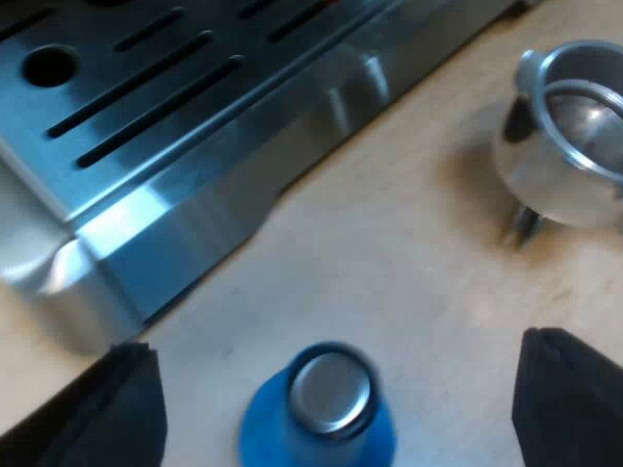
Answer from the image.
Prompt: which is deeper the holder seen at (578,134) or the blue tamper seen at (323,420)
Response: Probably the holder.

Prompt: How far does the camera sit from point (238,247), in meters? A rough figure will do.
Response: About 0.25 m.

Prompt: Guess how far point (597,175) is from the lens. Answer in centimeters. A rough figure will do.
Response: Point (597,175) sits about 19 cm away.

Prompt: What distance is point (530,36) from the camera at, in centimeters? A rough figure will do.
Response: 31 cm, roughly.

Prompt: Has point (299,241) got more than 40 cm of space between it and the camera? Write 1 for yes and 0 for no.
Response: 0

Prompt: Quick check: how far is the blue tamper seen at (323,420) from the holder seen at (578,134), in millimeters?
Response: 144 mm

